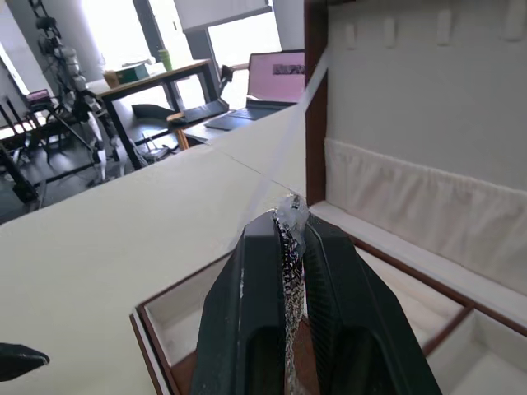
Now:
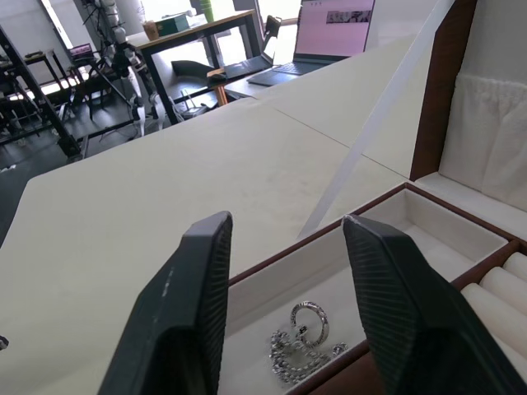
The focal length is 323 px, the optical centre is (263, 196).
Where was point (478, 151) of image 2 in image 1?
[342, 185]
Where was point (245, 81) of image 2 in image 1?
[203, 125]
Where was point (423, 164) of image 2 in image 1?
[315, 195]
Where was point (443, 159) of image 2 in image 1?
[326, 191]
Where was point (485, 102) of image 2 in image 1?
[340, 156]
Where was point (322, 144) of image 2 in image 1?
[260, 182]
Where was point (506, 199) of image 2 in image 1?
[359, 215]
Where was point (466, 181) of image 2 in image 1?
[339, 205]
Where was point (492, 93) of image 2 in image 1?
[342, 150]
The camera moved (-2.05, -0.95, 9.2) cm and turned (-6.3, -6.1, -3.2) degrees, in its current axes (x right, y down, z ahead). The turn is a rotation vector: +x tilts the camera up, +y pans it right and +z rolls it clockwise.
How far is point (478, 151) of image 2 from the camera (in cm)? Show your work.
Match in image 1: (342, 185)
Lens distortion: small
Without the rotation = (342, 185) rotated by (6.3, 6.1, 3.2) degrees = (382, 154)
Parallax in x = 382 - 478 = -96 px
Pixels from centre = 382 - 263 = 119 px
Depth = (focal length * move right - pixels from centre * move ahead) / parallax = (323 * (-2.05) - 119 * 9.2) / (-96) = (-662.15 - 1094.8) / (-96) = -1756.95 / (-96) = 18.3 cm
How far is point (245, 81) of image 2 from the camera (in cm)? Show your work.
Match in image 1: (203, 125)
Lens distortion: small
Without the rotation = (203, 125) rotated by (6.3, 6.1, 3.2) degrees = (242, 86)
Parallax in y = 86 - 81 = 5 px, too small to triangulate
Depth by eye ≈ 122.1 cm
